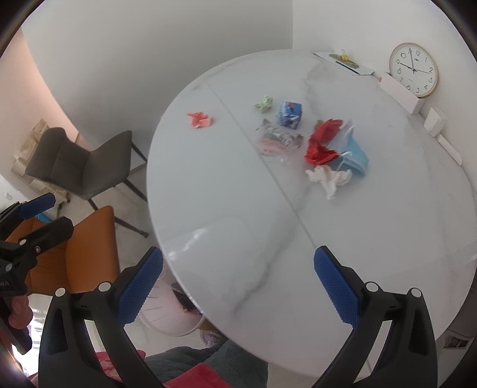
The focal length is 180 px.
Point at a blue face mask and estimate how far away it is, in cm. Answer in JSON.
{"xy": [352, 157], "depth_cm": 28.1}
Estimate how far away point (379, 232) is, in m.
0.256
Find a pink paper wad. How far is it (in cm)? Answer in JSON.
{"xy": [200, 119], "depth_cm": 42.6}
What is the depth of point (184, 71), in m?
0.917
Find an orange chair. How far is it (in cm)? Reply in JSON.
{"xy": [83, 251], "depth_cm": 61.2}
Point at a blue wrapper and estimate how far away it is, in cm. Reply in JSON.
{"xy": [290, 114], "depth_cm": 38.3}
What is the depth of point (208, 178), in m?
0.348
